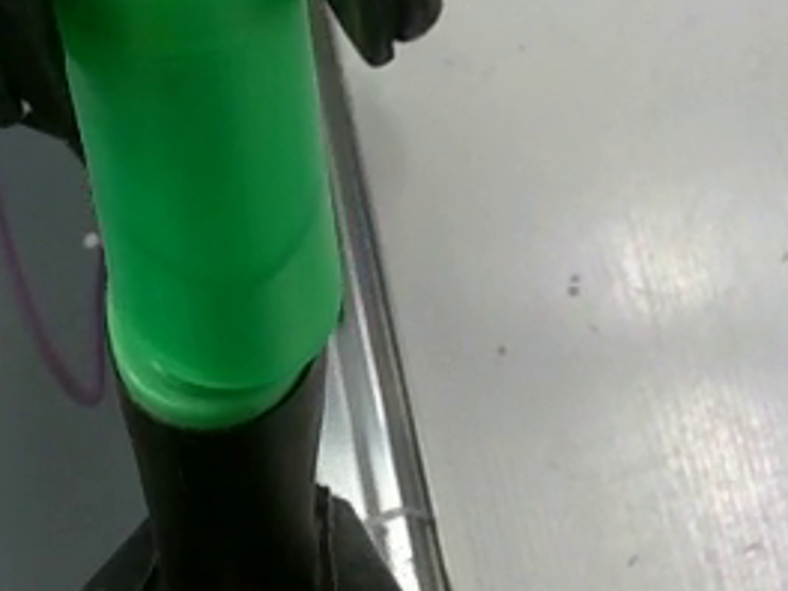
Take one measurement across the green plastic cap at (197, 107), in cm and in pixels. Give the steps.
Real span ≈ 1.4 cm
Edge pixels: (82, 124), (316, 90)
Apparent span = √((316 - 82)² + (124 - 90)²) = 236 px
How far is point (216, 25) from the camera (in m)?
0.062
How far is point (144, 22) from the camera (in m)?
0.062
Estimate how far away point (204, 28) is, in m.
0.062
